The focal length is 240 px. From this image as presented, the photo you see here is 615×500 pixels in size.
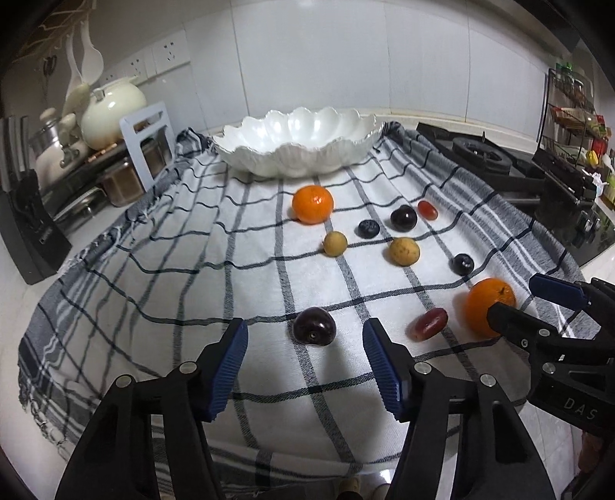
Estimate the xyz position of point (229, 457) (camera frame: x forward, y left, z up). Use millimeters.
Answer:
(96, 44, -114)

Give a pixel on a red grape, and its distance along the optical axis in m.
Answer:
(428,325), 0.145 m

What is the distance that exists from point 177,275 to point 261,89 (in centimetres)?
44.1

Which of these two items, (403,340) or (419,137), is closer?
(403,340)

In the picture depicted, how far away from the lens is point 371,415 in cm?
11.9

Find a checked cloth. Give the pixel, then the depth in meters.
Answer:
(162, 292), 0.206 meters

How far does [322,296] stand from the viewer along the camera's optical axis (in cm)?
18.8

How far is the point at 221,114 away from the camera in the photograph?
44.4 centimetres

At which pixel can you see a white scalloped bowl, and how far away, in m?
[296,144], 0.249 m

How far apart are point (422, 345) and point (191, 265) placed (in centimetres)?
22.5

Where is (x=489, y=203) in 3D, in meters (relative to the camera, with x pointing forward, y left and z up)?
(0.225, -0.233, 0.073)

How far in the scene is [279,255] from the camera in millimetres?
225

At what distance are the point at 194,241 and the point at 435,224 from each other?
0.28 m

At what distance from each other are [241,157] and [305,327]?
0.23 m

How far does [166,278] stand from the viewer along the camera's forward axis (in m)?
0.22

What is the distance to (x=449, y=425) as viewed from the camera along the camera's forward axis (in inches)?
4.05

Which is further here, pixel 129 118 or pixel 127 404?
pixel 129 118

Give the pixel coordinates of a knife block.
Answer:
(27, 238)

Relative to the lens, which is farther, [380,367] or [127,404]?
[380,367]

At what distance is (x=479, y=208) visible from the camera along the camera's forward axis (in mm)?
229

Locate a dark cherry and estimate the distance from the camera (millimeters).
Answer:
[314, 326], 150 millimeters

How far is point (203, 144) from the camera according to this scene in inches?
17.70
